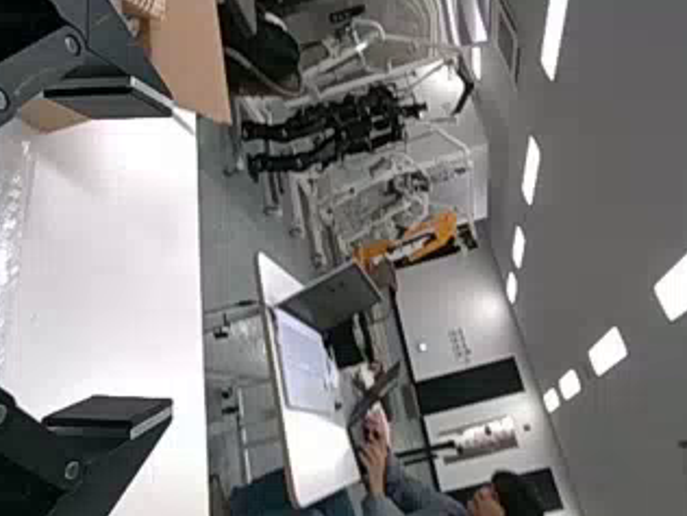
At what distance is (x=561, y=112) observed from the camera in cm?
411.8

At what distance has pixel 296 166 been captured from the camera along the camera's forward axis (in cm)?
343.1

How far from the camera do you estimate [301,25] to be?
184.40 inches

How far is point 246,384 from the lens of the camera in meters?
2.186

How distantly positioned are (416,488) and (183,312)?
154.7 centimetres

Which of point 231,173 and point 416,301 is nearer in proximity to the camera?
point 231,173

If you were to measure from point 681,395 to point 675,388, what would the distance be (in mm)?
73

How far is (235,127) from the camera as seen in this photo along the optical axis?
328.7 centimetres

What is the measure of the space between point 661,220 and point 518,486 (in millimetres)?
2292

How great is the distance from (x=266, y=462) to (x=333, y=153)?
6.868 ft

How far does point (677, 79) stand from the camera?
248.6cm

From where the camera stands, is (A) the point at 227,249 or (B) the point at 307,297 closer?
(B) the point at 307,297

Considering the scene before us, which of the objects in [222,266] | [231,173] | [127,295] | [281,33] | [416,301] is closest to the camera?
[127,295]

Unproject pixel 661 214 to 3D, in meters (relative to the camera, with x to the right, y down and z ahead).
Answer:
(2.105, -0.288, 2.929)

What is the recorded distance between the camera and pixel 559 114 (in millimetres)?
4196

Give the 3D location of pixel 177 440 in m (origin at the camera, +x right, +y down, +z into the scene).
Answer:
(-0.163, 0.181, 0.482)

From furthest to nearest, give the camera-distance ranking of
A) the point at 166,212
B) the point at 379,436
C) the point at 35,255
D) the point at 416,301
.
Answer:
1. the point at 416,301
2. the point at 379,436
3. the point at 166,212
4. the point at 35,255

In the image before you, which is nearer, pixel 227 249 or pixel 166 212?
pixel 166 212

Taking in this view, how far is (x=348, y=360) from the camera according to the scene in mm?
1597

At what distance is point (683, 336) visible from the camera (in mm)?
3006

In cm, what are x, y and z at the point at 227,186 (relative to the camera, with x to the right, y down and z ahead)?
(-72.0, -45.1, 302.7)

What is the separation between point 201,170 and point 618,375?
4.027 metres

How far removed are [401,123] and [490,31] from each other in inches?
125.44
